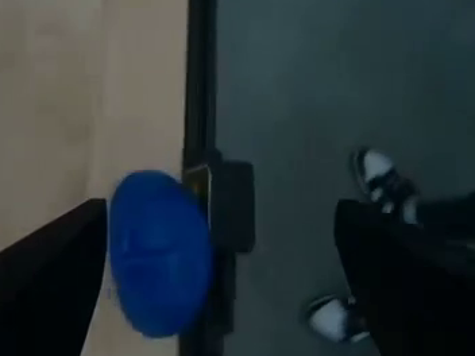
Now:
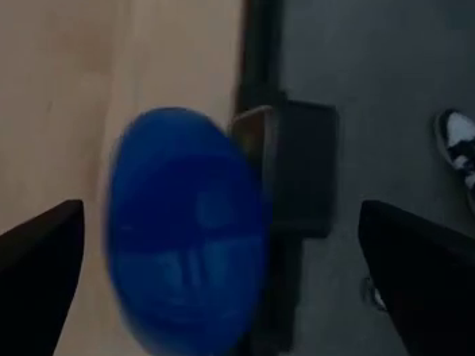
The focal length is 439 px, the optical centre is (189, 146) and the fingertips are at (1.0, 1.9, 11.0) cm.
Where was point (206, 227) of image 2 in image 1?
[174, 243]
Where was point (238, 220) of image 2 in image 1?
[193, 239]
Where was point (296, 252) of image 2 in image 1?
[232, 261]
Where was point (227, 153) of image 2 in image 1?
[183, 198]
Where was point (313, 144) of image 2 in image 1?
[238, 190]
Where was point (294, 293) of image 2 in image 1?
[232, 290]
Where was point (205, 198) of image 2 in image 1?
[172, 226]
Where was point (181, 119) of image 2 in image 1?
[153, 179]
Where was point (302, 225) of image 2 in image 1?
[234, 244]
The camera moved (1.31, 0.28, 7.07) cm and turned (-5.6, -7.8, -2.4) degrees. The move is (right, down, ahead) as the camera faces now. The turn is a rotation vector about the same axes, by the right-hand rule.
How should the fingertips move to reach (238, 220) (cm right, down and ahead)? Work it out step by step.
In image 1: (193, 239)
Lens distortion: small
Corrected for the turn = (193, 239) rotated by (5.6, 7.8, 2.4) degrees = (250, 197)
Shift in y = 197 − 220 = -23 px
Pixels from centre = 197 − 146 = 51 px
Depth = (focal length × move down − pixels from centre × move ahead) ÷ shift = (439 × 0.28 − 51 × 7.07) ÷ (-23) = (122.92 − 360.57) ÷ (-23) = -237.65 ÷ (-23) = 10.3 cm
Right of the camera = (x − centre x) × depth ÷ focal length = (238 − 189) × 10.3 ÷ 439 = 1.1 cm
Down from the camera = (y − centre y) × depth ÷ focal length = (220 − 146) × 10.3 ÷ 439 = 1.7 cm
Offset = (right, down, depth) − fingertips = (1.1, 1.7, 10.3) − (1.0, 1.9, 11.0) = (0.1, -0.2, -0.7) cm
Is that point where the fingertips would close? yes
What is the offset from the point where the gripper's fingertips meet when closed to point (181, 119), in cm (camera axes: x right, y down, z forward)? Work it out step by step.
In image 1: (153, 179)
Lens distortion: small
Corrected for the turn = (153, 179) rotated by (5.6, 7.8, 2.4) degrees = (212, 136)
Shift in x = 212 − 181 = 31 px
Pixels from centre = 212 − 189 = 23 px
Depth = (focal length × move right − pixels from centre × move ahead) ÷ shift = (439 × 1.31 − 23 × 7.07) ÷ 31 = (575.09 − 162.61) ÷ 31 = 412.48 ÷ 31 = 13.3 cm
Right of the camera = (x − centre x) × depth ÷ focal length = (181 − 189) × 13.3 ÷ 439 = -0.2 cm
Down from the camera = (y − centre y) × depth ÷ focal length = (119 − 146) × 13.3 ÷ 439 = -0.8 cm
Offset = (right, down, depth) − fingertips = (-0.2, -0.8, 13.3) − (1.0, 1.9, 11.0) = (-1.2, -2.7, 2.3) cm
Is that point where the fingertips would close? no
